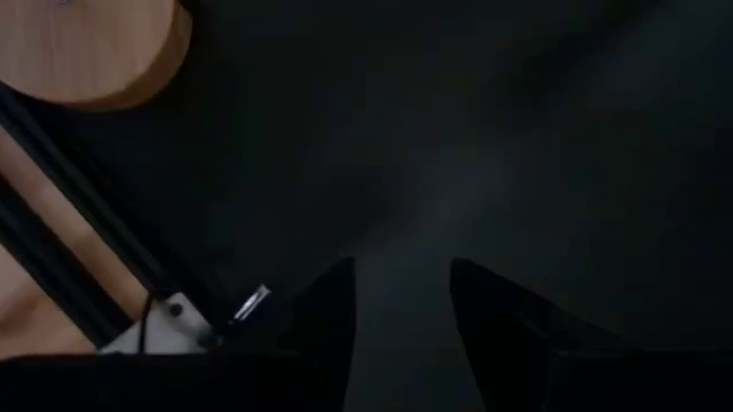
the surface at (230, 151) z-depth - 28 cm.
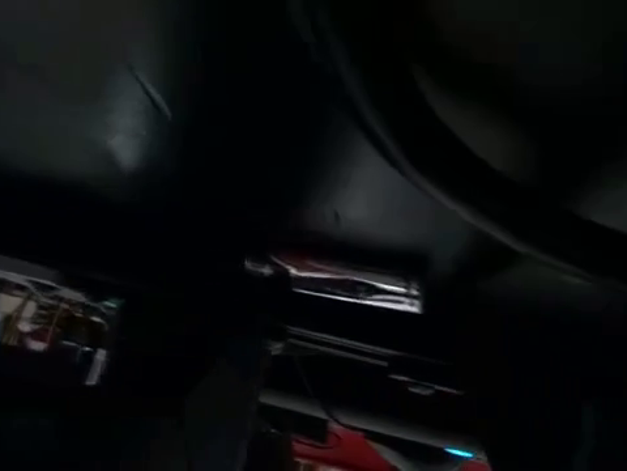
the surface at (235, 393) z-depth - 8 cm.
